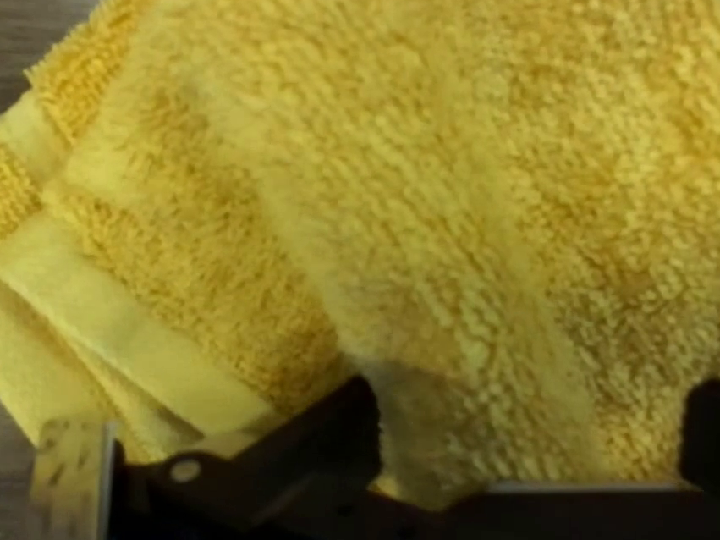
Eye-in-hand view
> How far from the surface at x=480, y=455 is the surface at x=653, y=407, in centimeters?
Somewhere around 3.8 cm.
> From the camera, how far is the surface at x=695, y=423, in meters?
0.121 m from the camera.
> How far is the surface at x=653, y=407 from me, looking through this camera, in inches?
It's 4.9 in away.
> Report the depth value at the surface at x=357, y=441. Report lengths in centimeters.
12.2 cm from the camera.
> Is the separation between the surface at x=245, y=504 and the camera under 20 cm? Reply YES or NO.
YES
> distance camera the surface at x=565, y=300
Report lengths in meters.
It's about 0.122 m away.
